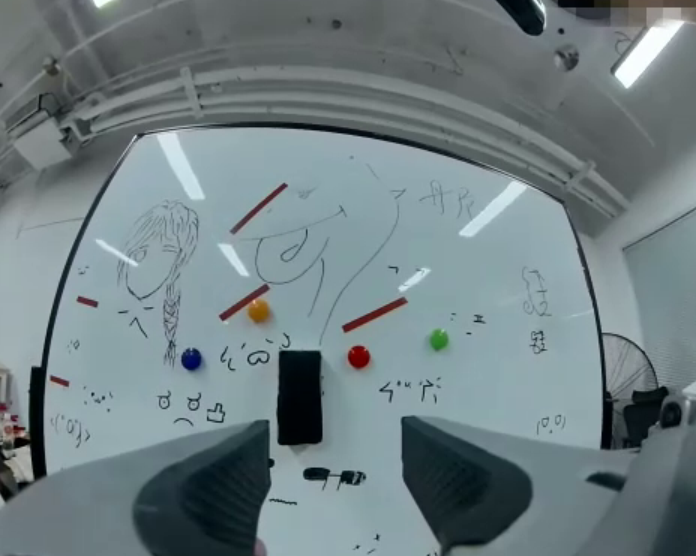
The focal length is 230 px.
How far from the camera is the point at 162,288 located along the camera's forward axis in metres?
0.283

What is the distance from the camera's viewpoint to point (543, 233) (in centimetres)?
46.3

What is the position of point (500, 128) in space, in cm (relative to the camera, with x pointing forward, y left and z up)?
(114.9, -92.3, 94.6)

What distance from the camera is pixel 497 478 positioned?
34 millimetres

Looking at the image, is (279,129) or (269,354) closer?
(269,354)

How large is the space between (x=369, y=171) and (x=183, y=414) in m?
0.505

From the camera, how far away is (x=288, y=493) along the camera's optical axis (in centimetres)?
20.3

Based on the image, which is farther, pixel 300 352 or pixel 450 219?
pixel 450 219

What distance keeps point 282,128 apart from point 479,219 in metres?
0.454

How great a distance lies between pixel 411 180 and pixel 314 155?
0.196m

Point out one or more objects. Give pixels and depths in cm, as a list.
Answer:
- eraser [300, 394]: 23.0 cm

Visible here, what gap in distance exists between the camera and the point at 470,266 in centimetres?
37.8

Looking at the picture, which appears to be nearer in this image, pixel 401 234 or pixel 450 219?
pixel 401 234

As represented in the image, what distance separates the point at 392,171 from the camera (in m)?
0.438

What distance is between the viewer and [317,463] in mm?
226

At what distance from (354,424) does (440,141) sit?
0.641 metres

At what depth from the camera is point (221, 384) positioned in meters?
0.247

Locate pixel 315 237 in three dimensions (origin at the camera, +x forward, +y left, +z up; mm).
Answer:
(351, 50, 64)
